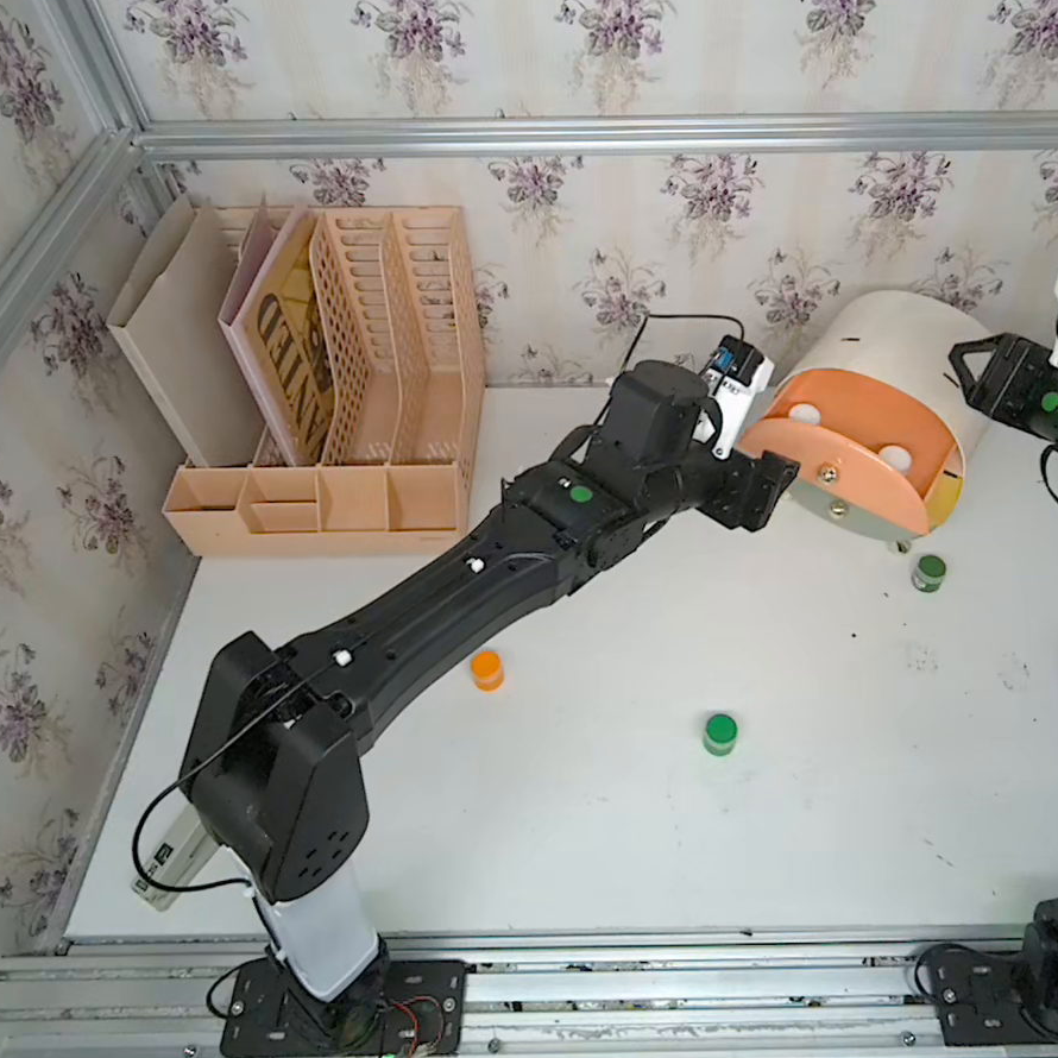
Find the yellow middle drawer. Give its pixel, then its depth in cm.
(948, 492), 91.7 cm
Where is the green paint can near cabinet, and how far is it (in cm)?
(926, 578), 100.1 cm
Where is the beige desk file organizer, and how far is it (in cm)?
(369, 366), 121.7 cm
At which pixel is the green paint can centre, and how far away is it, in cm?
(722, 729), 87.6 cm
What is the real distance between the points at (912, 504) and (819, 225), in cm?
42.5
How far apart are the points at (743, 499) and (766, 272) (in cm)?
53.5
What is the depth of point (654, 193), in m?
1.059
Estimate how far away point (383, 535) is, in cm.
101.5
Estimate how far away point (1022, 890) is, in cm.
81.4
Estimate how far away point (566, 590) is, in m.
0.581
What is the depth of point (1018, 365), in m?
0.668
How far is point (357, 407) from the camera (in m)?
1.165
